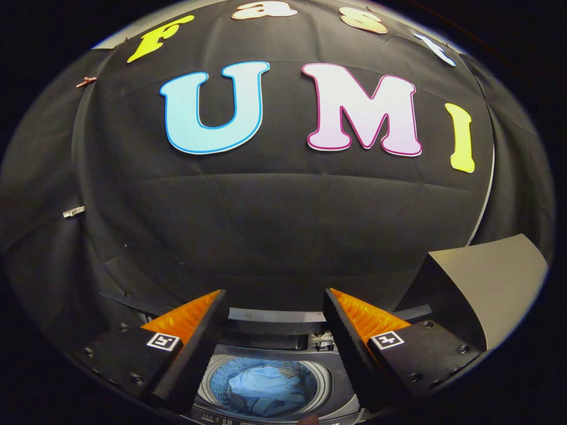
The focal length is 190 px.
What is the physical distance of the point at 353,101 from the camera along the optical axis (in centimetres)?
40.9

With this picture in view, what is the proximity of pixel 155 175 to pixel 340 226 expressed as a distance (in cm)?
57.0

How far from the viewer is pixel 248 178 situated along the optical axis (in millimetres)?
484

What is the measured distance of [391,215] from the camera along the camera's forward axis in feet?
1.70

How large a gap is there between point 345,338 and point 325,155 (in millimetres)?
460

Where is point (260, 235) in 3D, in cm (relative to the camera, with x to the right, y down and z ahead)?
(-6.6, 7.6, 54.4)

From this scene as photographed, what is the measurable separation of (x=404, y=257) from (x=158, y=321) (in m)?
0.71

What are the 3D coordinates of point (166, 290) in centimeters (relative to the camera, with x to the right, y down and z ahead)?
(-51.1, 38.5, 67.0)

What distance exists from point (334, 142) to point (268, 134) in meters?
0.17

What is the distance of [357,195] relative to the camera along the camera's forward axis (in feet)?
1.64

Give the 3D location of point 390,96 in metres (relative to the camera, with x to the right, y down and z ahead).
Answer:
(0.307, -0.386, 0.393)

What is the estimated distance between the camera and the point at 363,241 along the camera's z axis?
548 mm

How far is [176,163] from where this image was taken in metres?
0.47

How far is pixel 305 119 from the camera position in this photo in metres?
0.43

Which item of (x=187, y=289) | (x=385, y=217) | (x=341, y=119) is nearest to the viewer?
(x=341, y=119)

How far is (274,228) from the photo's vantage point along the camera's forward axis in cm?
53.4

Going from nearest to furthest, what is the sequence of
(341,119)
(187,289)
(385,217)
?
(341,119) → (385,217) → (187,289)

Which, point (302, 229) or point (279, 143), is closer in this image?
point (279, 143)

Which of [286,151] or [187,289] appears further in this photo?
[187,289]

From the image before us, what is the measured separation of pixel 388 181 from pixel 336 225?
210 mm

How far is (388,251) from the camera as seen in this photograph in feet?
1.85

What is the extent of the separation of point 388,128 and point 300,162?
279mm

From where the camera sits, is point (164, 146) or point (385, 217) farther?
point (385, 217)
